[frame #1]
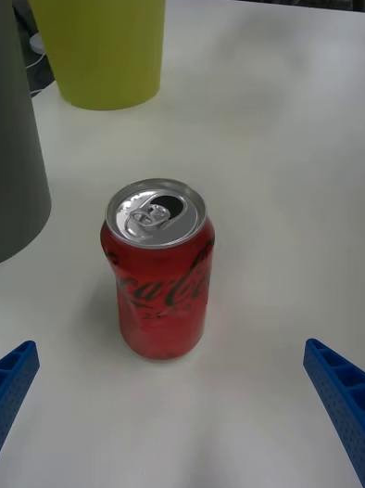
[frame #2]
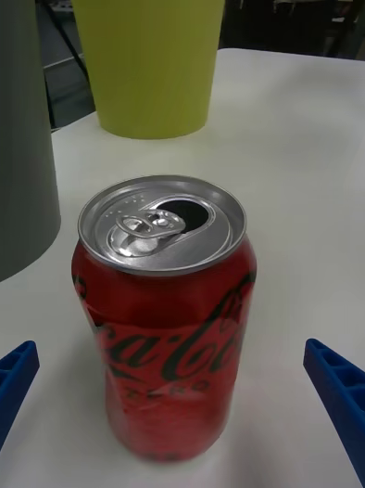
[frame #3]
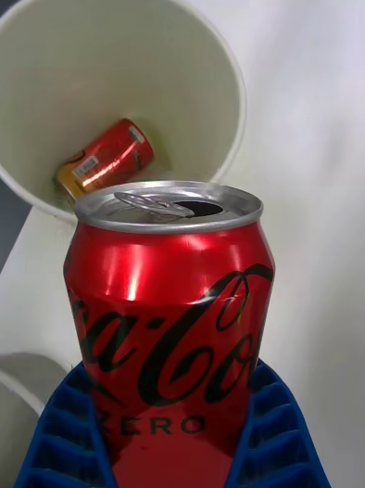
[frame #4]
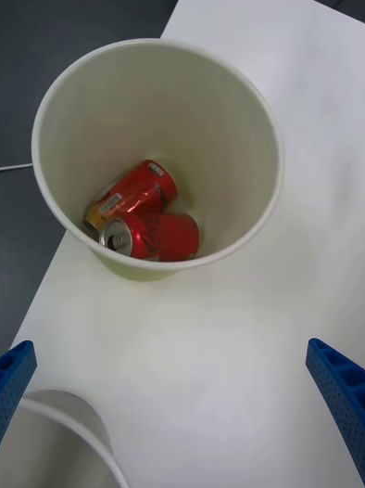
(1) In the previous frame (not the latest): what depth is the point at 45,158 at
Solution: approximately 0.419 m
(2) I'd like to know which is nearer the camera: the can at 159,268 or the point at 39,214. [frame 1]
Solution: the can at 159,268
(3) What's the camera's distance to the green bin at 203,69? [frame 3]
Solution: approximately 0.339 m
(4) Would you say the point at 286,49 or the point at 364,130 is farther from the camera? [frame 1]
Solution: the point at 286,49
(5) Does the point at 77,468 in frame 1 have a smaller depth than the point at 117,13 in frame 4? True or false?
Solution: true
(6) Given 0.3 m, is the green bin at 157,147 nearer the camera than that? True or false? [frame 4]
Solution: false
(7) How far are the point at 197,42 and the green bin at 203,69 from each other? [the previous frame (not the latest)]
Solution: approximately 0.023 m
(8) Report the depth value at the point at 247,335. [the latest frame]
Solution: approximately 0.513 m
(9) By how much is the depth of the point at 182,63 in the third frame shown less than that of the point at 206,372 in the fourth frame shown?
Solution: 0.132 m
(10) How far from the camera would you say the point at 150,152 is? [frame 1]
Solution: approximately 0.457 m
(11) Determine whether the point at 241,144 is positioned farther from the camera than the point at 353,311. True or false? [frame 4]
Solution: false
